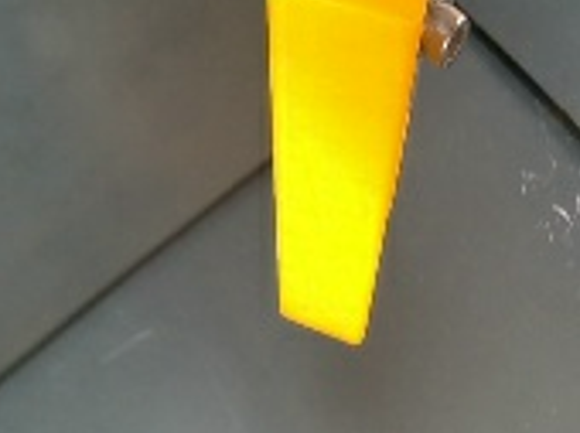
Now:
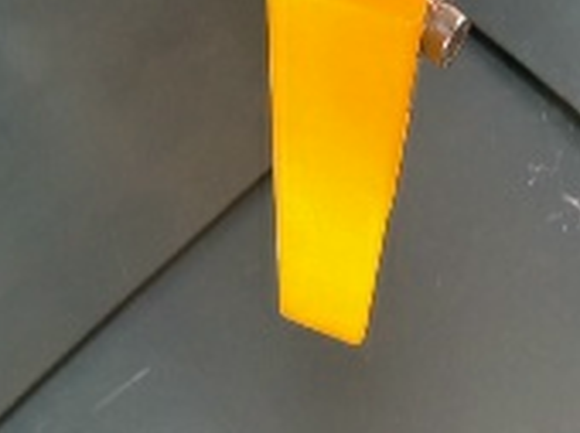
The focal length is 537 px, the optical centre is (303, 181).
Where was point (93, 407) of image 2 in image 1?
[100, 360]
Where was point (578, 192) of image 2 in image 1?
[568, 203]
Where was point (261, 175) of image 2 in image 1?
[260, 164]
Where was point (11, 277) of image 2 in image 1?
[32, 239]
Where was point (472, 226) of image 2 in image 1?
[460, 228]
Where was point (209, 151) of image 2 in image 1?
[215, 137]
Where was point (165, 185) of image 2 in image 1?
[172, 166]
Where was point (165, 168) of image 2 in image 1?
[172, 151]
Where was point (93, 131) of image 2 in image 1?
[108, 113]
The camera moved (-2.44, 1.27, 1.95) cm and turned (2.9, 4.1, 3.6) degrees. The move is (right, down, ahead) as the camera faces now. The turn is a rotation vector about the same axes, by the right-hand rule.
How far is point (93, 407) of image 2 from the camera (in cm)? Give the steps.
Same point in image 1: (100, 360)
Lens distortion: small, but non-square pixels can throw off triangulation
Depth ≈ 25.8 cm
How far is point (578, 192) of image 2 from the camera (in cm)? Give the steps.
Same point in image 1: (568, 203)
Lens distortion: small
Without the rotation = (568, 203) rotated by (-2.9, -4.1, -3.6) degrees = (524, 214)
Disparity in x = 524 - 578 = -54 px
Pixels from centre = 524 - 303 = 221 px
Depth = (focal length * move right - pixels from centre * move ahead) / disparity = (537 * (-2.44) - 221 * 1.95) / (-54) = (-1310.28 - 430.95) / (-54) = -1741.23 / (-54) = 32.2 cm
